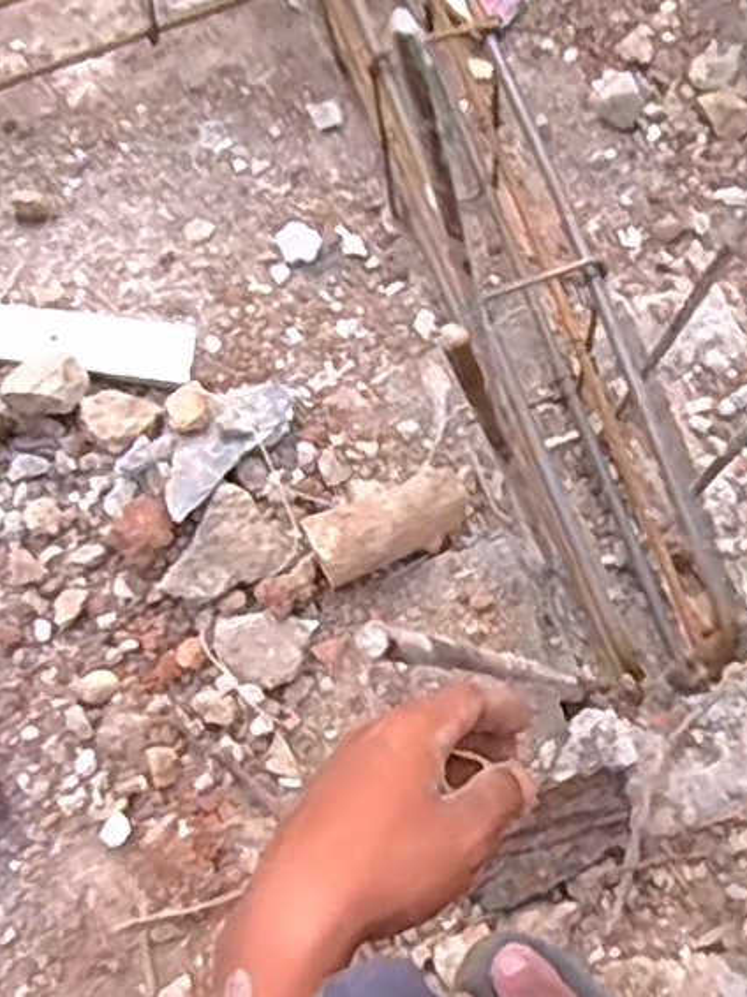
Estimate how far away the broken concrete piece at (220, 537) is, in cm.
71.2
